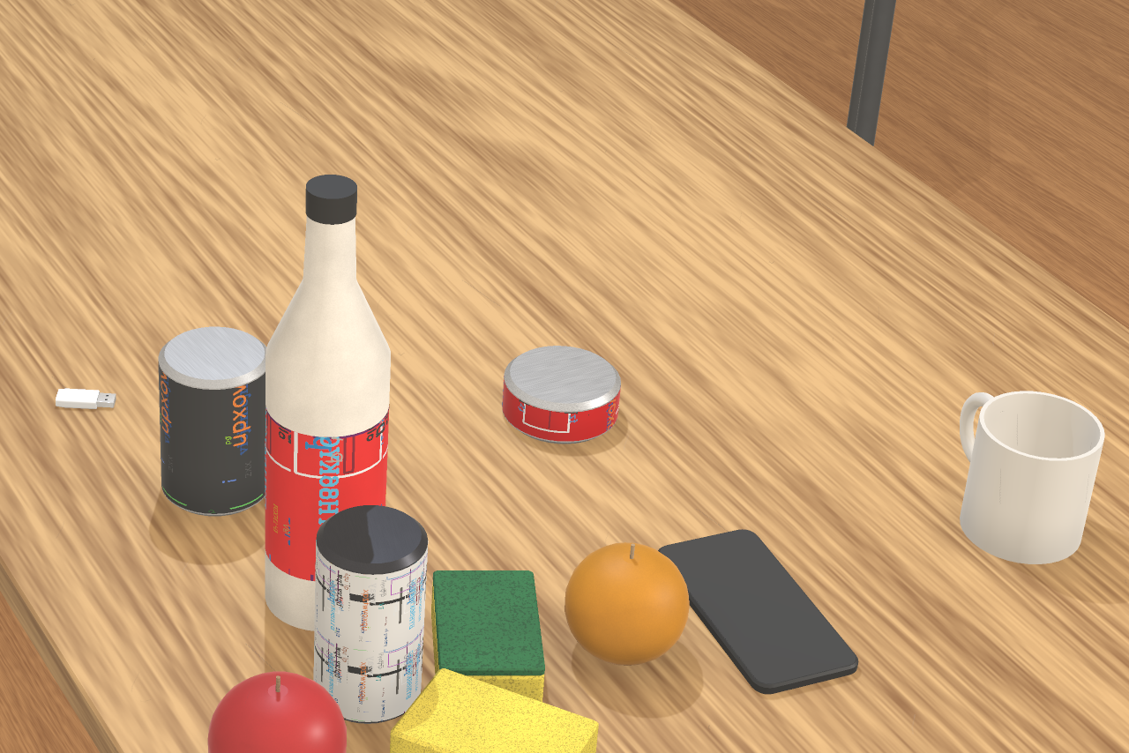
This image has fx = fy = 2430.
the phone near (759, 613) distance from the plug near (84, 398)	51 centimetres.
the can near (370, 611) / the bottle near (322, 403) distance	13 centimetres.
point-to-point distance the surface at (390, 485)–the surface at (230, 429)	14 centimetres.
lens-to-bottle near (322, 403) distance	145 centimetres.
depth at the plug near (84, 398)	174 centimetres.
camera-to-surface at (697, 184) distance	209 centimetres.
